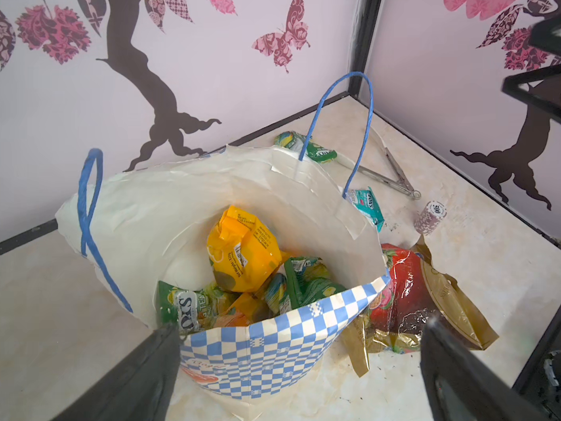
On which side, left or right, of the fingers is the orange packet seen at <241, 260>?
left

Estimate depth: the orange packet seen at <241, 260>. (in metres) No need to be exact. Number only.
0.43

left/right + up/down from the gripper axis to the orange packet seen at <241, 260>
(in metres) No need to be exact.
0.09 to the left; 0.20 down

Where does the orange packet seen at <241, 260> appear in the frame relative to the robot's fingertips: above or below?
above

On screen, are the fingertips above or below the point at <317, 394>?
above

